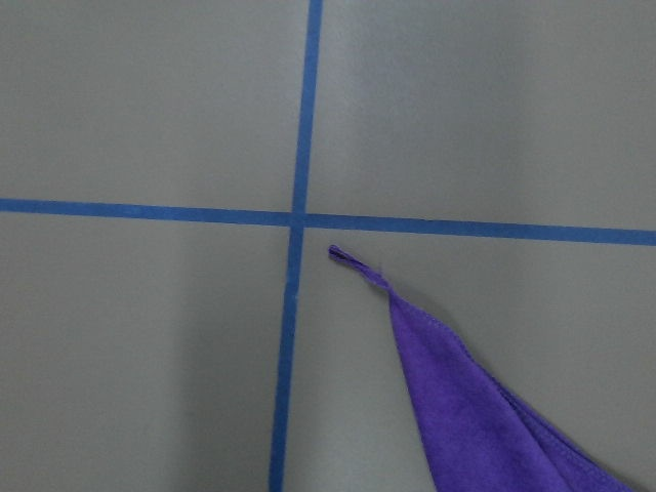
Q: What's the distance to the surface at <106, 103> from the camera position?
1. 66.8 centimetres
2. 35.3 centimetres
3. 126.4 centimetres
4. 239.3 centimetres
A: 2
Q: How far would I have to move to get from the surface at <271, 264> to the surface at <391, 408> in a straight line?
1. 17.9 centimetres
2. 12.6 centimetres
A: 2
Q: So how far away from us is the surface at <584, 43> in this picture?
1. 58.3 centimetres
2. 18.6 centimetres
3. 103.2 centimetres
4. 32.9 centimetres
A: 4
